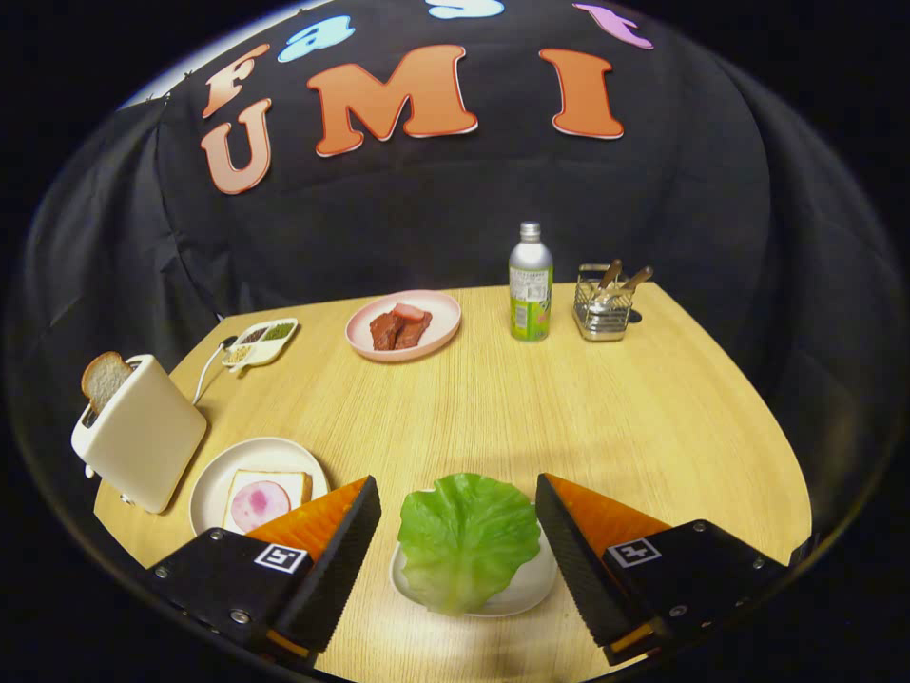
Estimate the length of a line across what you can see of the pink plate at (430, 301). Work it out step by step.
Real span: about 20.3 cm
Edge pixels: (347, 338), (460, 313)
Span in pixels = sqrt((460 - 347)^2 + (338 - 313)^2) = 116 px
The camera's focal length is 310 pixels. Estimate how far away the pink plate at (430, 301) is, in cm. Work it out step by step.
Distance from the camera = focal length * real span / span in pixels = 310 * 20.3 / 116 = 54.2 cm
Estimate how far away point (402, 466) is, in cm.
31.2
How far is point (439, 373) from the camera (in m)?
0.428
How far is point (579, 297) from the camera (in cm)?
45.7
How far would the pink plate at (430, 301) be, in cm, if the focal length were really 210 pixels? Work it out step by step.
Distance from the camera = focal length * real span / span in pixels = 210 * 20.3 / 116 = 36.8 cm
